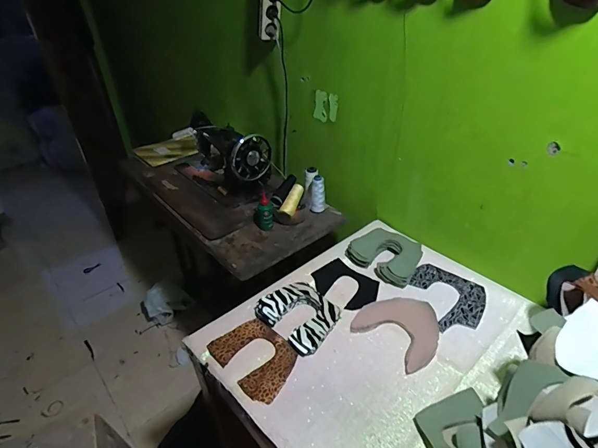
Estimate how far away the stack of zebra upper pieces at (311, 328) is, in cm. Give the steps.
Edges: (259, 299), (318, 349)
Actual span ≈ 16.4 cm
Span in the image = √((318 - 259)² + (349 - 299)²) = 77 px
Focal length ≈ 370 px
Depth = focal length × actual span / span in the image = 370 × 16.4 / 77 = 78.8 cm
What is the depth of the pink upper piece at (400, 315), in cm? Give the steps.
Edges: (365, 305), (433, 357)
Actual span ≈ 17.9 cm
Span in the image = √((433 - 365)² + (357 - 305)²) = 86 px
Depth = focal length × actual span / span in the image = 370 × 17.9 / 86 = 77.0 cm
